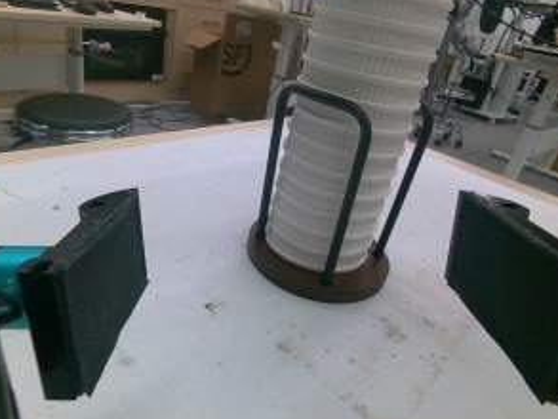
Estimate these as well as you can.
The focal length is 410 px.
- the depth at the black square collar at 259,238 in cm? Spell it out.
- no black square collar visible
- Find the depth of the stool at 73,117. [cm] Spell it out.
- one hundred nine centimetres
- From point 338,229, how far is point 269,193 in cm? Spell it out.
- six centimetres
